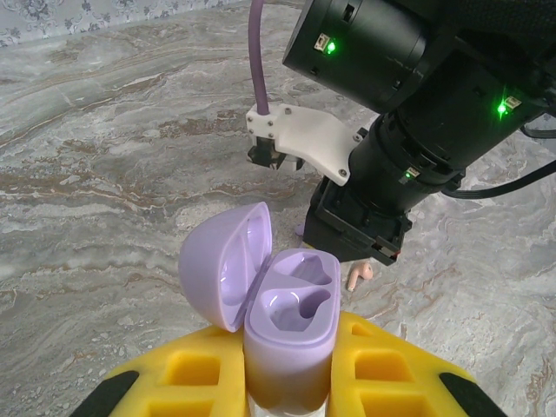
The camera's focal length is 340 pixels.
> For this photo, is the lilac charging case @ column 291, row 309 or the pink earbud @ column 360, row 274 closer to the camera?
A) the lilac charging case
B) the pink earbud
A)
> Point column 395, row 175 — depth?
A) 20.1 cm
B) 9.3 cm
A)
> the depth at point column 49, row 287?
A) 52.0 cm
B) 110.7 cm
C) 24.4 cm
C)
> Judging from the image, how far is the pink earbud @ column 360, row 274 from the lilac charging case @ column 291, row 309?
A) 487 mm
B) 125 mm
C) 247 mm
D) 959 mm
C)
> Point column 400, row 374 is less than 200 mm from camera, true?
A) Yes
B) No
A)
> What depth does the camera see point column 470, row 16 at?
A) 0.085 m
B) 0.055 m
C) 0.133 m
C)
